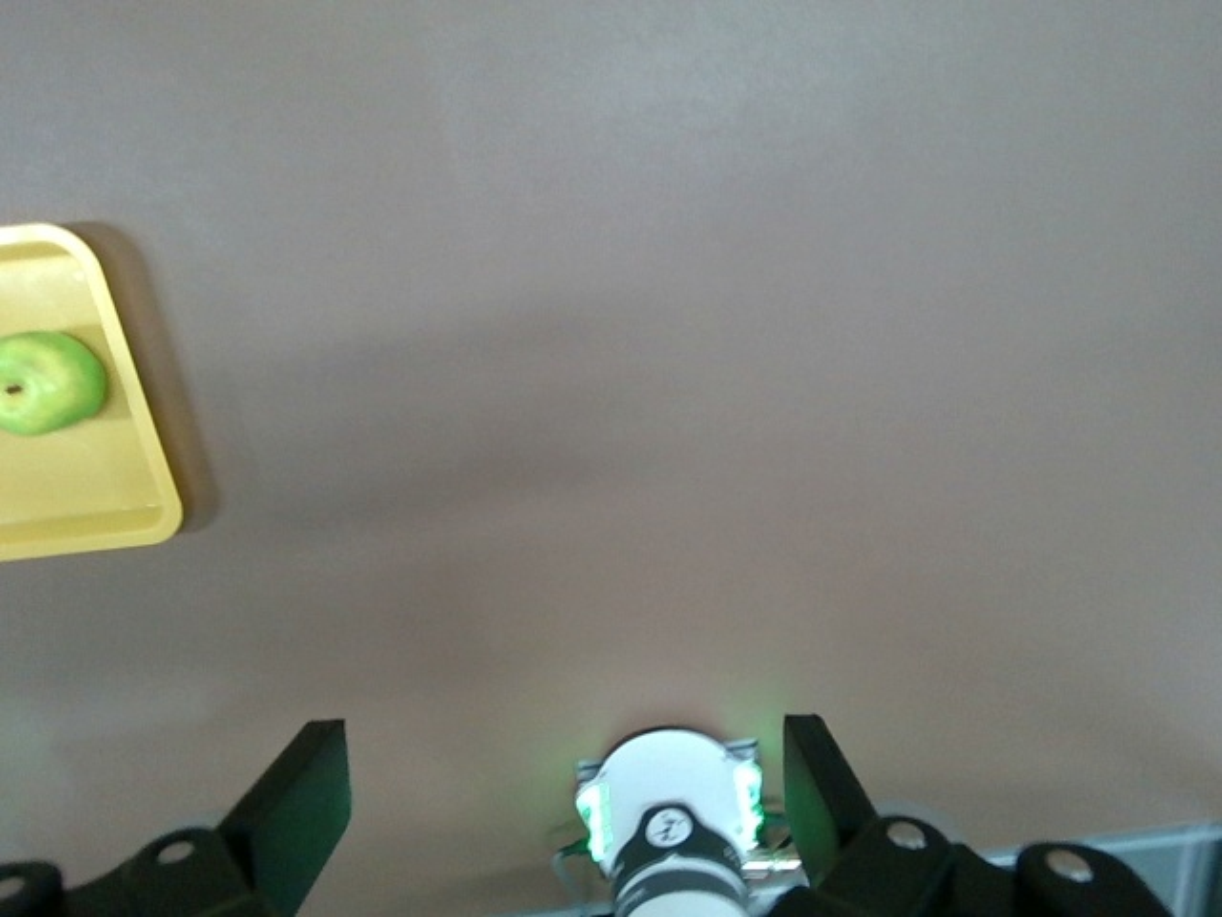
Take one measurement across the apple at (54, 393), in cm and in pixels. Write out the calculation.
Actual size ~ 7.5 cm
Edges: (54, 331), (54, 430)
Size in the image = 430 - 331 = 99 px
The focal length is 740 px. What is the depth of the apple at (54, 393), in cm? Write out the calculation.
Distance from the camera = focal length * actual size / size in the image = 740 * 7.5 / 99 = 56.1 cm
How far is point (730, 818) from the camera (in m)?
0.676
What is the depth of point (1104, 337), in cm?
61.0
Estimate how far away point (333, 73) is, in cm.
53.1
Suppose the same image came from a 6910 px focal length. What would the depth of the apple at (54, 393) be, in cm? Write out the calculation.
Distance from the camera = focal length * actual size / size in the image = 6910 * 7.5 / 99 = 523.5 cm
